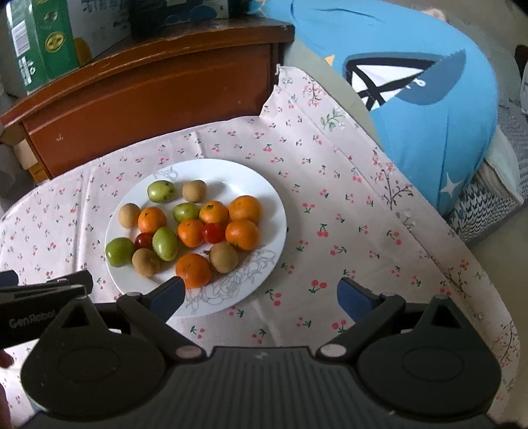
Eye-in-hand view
Grasp planning: width of the tan fruit at (222,253) in metres? Answer: 0.026 metres
which one closer to camera, the tan fruit at (222,253) or the white plate? Answer: the tan fruit
